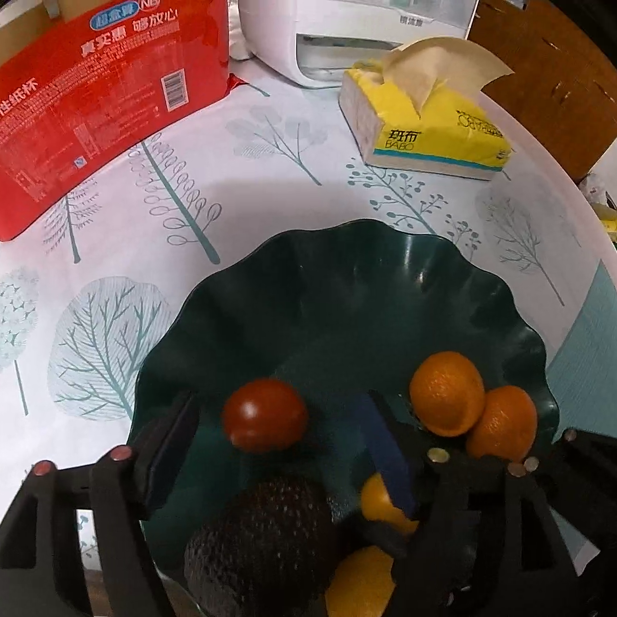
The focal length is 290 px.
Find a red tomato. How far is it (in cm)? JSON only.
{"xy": [263, 419], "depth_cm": 11.2}
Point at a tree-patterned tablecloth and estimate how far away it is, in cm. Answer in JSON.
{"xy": [87, 309], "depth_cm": 16.0}
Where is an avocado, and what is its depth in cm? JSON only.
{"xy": [263, 536], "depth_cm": 7.8}
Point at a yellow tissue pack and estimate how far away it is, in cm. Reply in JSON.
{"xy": [425, 127], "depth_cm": 15.2}
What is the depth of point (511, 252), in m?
0.174
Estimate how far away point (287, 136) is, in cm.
20.5
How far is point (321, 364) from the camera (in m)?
0.144
